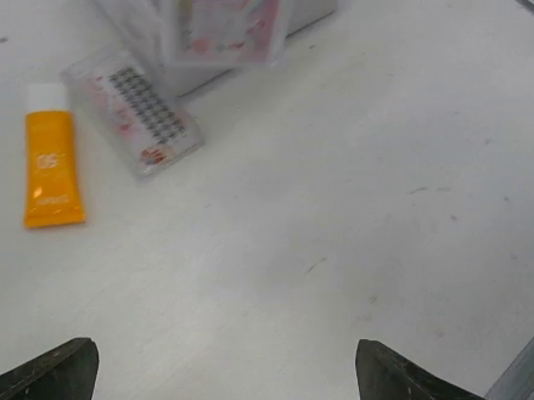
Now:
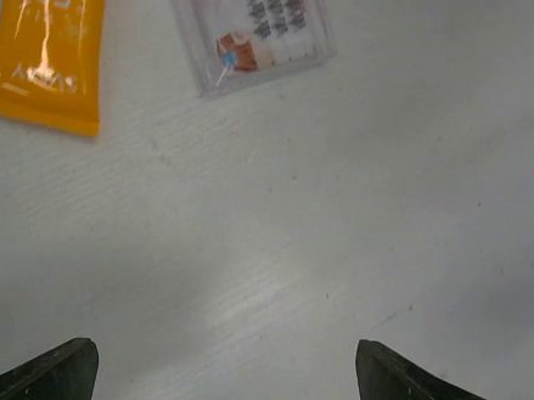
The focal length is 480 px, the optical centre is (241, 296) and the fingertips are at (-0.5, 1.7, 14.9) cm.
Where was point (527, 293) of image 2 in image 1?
[419, 223]
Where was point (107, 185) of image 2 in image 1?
[98, 245]
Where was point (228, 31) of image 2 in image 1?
[144, 148]
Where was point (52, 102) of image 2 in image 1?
[59, 209]
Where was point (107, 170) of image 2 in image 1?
[96, 237]
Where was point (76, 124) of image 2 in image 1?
[73, 217]
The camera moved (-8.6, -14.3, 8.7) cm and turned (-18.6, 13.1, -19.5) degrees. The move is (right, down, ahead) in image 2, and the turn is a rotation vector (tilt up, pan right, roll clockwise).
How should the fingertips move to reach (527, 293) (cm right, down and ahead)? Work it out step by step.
Same point in image 1: (419, 223)
Lens distortion: small
Without the rotation = (419, 223) rotated by (18.6, -13.1, 19.5) degrees = (354, 112)
Parallax in y = 112 - 293 = -181 px
Pixels from centre = 112 - 296 = -184 px
Depth = (focal length × move down - pixels from centre × move ahead) / parallax = (480 × (-14.3) - (-184) × 8.7) / (-181) = (-6864 - (-1600.8)) / (-181) = -5263.2 / (-181) = 29.1 cm
Right of the camera ≈ 17.6 cm
Down from the camera ≈ -0.2 cm
Offset = (right, down, depth) - fingertips = (17.6, -0.2, 29.1) - (-0.5, 1.7, 14.9) = (18.1, -1.9, 14.2) cm
Between the fingers? no
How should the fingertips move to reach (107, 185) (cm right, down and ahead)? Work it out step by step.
Same point in image 1: (98, 245)
Lens distortion: small
Without the rotation = (98, 245) rotated by (18.6, -13.1, 19.5) degrees = (5, -16)
Parallax in y = -16 - 185 = -201 px
Pixels from centre = -16 - 296 = -312 px
Depth = (focal length × move down - pixels from centre × move ahead) / parallax = (480 × (-14.3) - (-312) × 8.7) / (-201) = (-6864 - (-2714.4)) / (-201) = -4149.6 / (-201) = 20.6 cm
Right of the camera = (x - centre x) × depth / focal length = (107 - 241) × 20.6 / 480 = -5.8 cm
Down from the camera = (y - centre y) × depth / focal length = (185 - 296) × 20.6 / 480 = -4.8 cm
Offset = (right, down, depth) - fingertips = (-5.8, -4.8, 20.6) - (-0.5, 1.7, 14.9) = (-5.3, -6.5, 5.7) cm
Between the fingers? no
